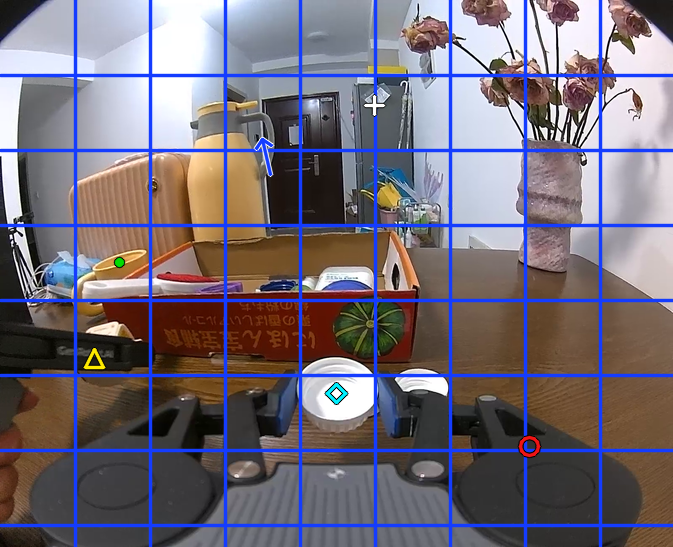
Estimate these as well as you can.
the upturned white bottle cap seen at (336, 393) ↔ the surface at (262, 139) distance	503.9 cm
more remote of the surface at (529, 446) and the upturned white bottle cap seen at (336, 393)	The upturned white bottle cap seen at (336, 393)
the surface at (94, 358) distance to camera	12.4 cm
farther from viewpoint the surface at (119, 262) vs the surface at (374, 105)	The surface at (374, 105)
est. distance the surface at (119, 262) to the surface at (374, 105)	290.5 cm
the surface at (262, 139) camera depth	430.0 cm
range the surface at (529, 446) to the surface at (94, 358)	18.2 cm
